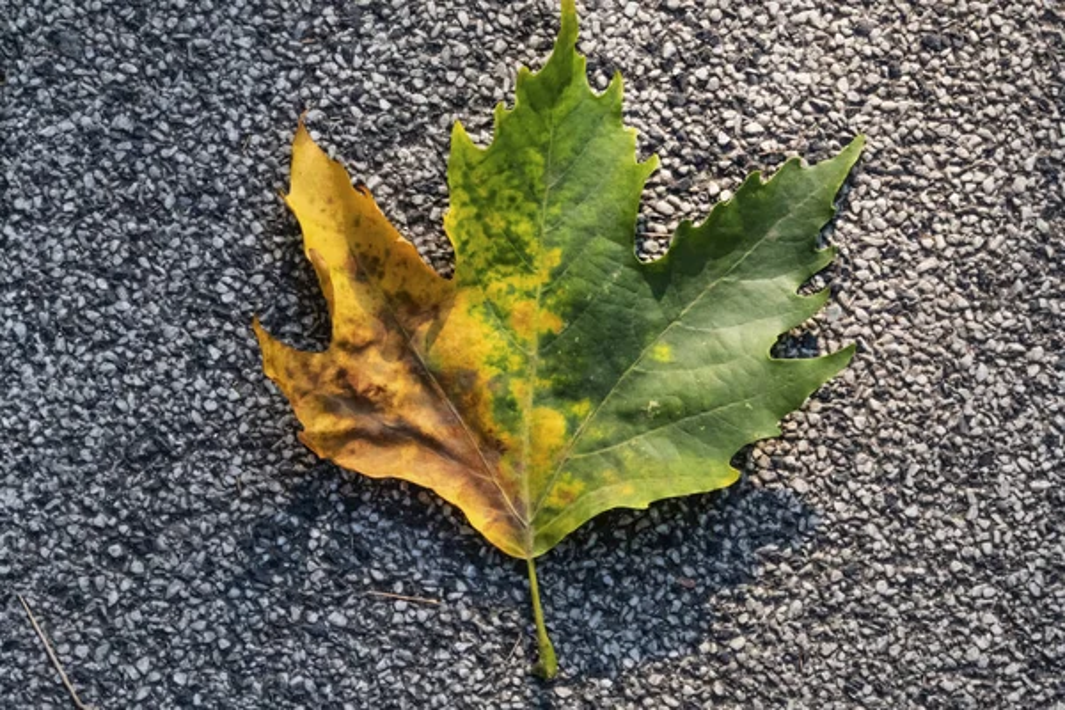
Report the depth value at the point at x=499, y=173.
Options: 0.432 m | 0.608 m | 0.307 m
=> 0.432 m
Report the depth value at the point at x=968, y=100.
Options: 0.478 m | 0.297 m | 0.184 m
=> 0.478 m
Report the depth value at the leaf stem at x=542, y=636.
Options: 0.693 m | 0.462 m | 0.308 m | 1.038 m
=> 0.462 m
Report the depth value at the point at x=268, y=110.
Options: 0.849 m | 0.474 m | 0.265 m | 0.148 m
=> 0.474 m
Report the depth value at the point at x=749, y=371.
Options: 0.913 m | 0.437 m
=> 0.437 m
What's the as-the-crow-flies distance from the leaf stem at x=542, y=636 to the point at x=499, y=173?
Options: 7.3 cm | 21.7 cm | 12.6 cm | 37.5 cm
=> 12.6 cm
